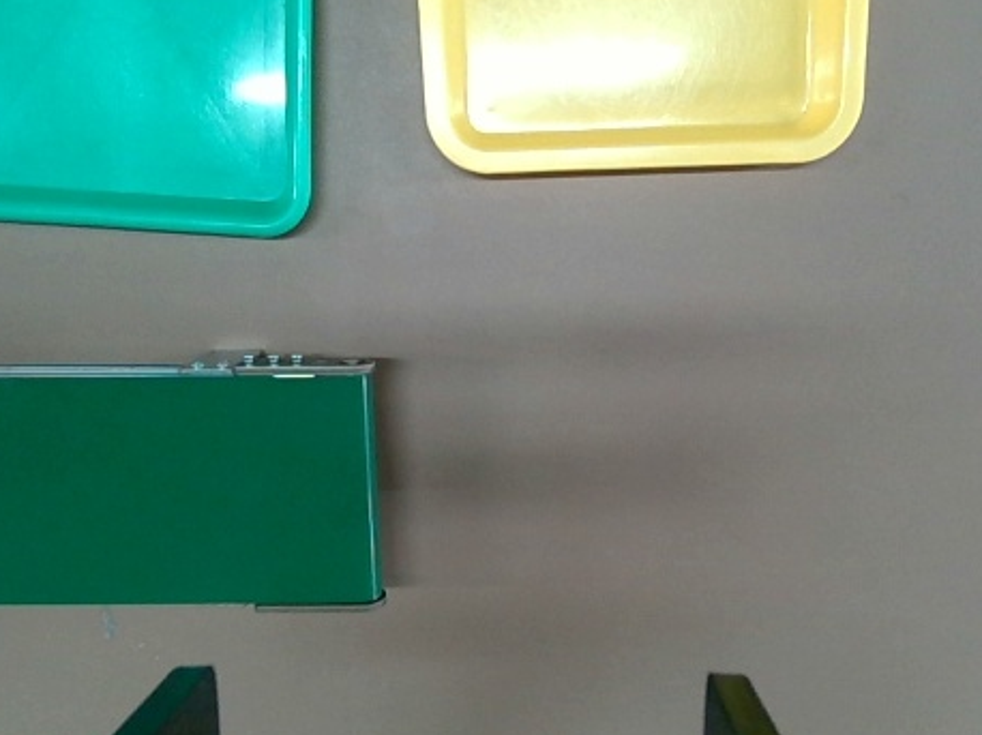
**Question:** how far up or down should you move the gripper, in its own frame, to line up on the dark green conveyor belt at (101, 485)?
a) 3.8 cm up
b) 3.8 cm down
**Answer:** b) 3.8 cm down

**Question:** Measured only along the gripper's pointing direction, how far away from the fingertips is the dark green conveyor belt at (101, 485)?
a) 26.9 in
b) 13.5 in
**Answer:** b) 13.5 in

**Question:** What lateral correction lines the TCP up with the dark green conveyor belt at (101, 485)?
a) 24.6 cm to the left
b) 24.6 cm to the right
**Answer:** a) 24.6 cm to the left

